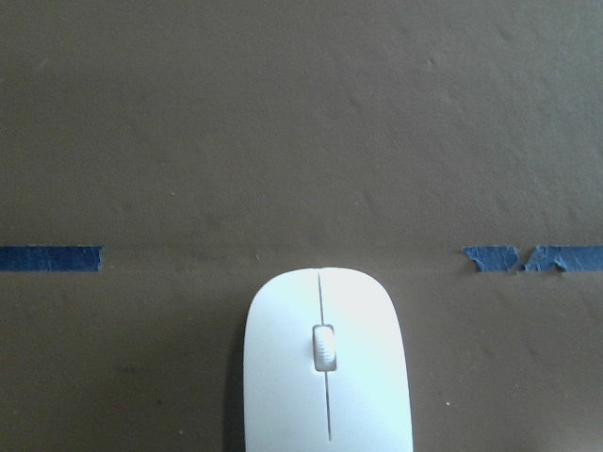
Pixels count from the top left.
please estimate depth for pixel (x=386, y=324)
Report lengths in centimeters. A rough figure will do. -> 16 cm
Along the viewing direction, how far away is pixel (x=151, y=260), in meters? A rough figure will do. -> 0.17 m
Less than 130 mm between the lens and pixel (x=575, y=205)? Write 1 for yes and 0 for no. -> 0
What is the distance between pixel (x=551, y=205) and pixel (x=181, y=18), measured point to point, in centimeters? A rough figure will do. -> 17 cm
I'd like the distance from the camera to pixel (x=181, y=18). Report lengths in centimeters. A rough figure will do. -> 18 cm
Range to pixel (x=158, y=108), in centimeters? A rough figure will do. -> 17 cm
